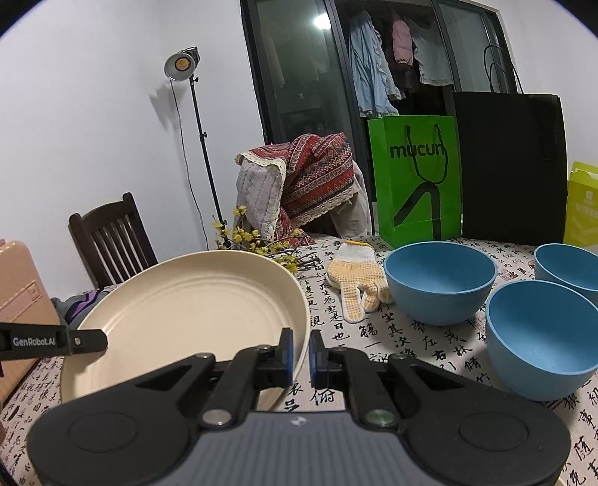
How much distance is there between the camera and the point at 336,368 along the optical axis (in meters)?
0.092

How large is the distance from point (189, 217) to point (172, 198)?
260 mm

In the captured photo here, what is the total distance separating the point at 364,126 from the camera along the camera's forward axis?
1.837 metres

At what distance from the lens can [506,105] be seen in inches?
14.76

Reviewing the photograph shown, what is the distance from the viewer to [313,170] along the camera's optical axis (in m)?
1.051

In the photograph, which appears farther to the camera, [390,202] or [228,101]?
[228,101]

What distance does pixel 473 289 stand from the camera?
0.253 m

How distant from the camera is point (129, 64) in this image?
100.2 centimetres

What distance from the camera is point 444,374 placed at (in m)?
0.071

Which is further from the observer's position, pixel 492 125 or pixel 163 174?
pixel 163 174

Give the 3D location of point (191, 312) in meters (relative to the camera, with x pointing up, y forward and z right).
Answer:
(-0.034, 0.208, -0.086)

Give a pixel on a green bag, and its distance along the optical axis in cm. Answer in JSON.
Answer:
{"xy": [415, 179], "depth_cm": 50.7}

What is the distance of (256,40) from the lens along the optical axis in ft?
4.897

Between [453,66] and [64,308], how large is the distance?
2.847 meters

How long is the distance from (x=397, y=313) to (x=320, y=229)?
2.987ft

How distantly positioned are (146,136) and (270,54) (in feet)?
3.596

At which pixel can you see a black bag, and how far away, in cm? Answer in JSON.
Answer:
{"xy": [511, 164], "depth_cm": 42.3}

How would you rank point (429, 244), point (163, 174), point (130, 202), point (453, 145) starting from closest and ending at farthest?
point (429, 244) → point (453, 145) → point (130, 202) → point (163, 174)

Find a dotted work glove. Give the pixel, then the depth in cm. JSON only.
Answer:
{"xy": [358, 280], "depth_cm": 43.7}

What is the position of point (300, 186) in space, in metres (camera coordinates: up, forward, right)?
(0.326, 1.056, 0.002)
